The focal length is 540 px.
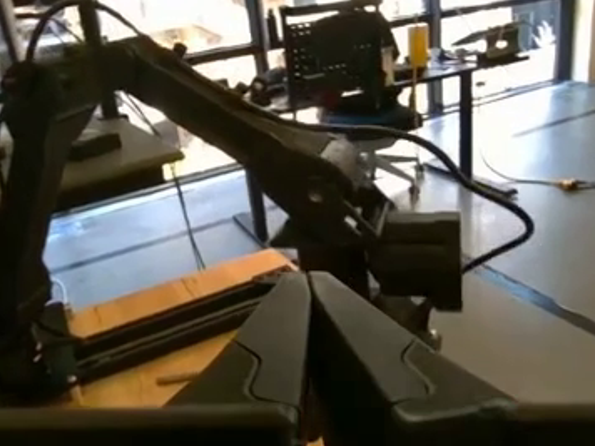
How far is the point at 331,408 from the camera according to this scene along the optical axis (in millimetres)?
86

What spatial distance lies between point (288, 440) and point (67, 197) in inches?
38.76

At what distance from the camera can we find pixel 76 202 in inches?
37.05

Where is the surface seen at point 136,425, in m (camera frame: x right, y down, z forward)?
(-0.010, 0.013, 0.035)

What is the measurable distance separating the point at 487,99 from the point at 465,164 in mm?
1864

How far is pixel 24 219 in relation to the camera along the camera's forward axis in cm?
51.7

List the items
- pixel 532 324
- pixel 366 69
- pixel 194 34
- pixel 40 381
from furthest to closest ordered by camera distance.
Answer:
pixel 194 34 → pixel 366 69 → pixel 532 324 → pixel 40 381

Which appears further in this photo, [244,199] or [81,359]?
[244,199]

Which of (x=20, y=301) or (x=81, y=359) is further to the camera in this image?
(x=81, y=359)

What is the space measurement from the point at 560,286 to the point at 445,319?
1.752ft

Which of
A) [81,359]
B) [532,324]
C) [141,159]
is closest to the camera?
[81,359]

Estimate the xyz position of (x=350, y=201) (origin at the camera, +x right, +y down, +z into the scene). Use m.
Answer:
(0.043, -0.019, 0.456)

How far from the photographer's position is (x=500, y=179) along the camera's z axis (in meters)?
3.406

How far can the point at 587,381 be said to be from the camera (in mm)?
1804

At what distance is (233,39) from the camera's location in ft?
12.210

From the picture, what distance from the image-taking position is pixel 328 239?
0.468 meters

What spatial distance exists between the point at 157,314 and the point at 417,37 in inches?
98.79

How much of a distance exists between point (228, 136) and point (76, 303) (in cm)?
232.5

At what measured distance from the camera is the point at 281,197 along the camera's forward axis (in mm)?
461

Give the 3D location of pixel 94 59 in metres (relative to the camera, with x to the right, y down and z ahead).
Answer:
(-0.172, -0.138, 0.440)

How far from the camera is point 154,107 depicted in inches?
17.83

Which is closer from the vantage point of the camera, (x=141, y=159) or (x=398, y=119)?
(x=141, y=159)
